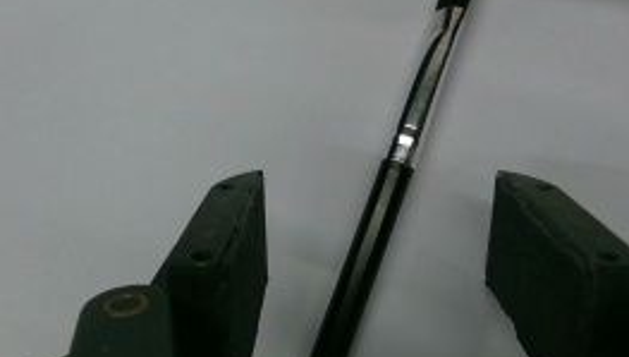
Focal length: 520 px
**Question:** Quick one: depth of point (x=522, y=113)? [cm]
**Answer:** Looks like 11.6 centimetres.

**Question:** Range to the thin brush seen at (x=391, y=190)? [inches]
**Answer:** Maybe 4.6 inches.

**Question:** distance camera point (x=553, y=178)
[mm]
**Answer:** About 110 millimetres from the camera.

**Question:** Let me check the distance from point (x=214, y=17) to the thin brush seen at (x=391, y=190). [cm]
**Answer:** Estimated: 7.0 centimetres.

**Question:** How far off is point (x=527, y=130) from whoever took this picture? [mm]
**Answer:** Somewhere near 115 millimetres.

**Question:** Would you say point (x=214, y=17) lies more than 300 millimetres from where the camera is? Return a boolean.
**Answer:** False

